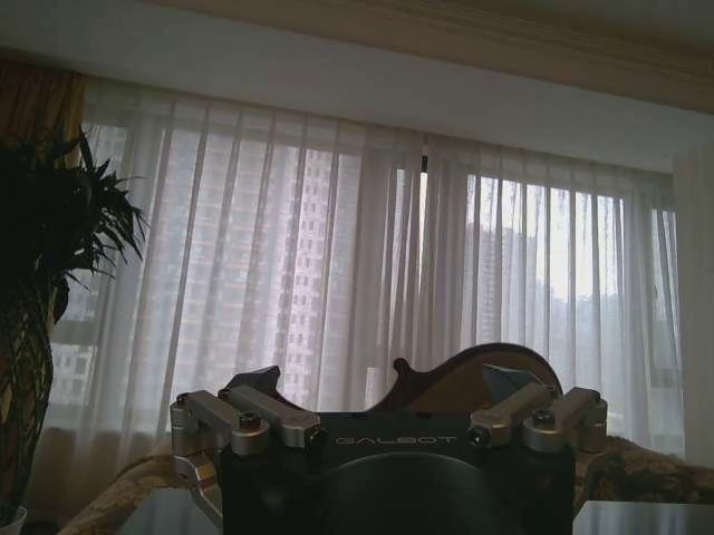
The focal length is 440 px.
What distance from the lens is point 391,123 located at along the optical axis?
8.472 feet

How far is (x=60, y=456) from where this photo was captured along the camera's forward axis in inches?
86.82

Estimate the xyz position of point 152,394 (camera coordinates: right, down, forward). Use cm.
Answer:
(-107.8, 63.7, 229.2)

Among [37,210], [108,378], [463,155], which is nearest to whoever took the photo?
[37,210]

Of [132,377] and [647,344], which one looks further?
[647,344]

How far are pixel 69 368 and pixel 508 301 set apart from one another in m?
2.515

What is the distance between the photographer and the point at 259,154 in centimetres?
258.3

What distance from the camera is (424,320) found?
8.672ft

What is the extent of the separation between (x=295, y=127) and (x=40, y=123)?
4.326ft

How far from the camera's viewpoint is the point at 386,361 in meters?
2.531

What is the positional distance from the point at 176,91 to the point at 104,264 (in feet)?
3.498

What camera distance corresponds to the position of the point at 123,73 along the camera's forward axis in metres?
2.264

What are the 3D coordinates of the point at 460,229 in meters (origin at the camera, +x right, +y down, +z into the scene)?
(0.645, -0.276, 2.787)

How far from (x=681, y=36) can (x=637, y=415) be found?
2189mm

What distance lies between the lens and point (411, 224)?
2.719m

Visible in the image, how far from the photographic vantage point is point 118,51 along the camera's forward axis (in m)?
2.060

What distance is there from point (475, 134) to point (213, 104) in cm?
155.1

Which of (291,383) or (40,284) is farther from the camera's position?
(291,383)

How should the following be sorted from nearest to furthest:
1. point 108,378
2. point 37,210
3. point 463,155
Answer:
point 37,210 < point 108,378 < point 463,155

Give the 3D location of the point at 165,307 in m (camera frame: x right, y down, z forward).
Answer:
(-1.040, 0.186, 2.369)

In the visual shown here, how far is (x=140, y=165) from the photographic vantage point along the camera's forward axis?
2.466 meters

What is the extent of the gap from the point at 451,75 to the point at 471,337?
1.480 metres
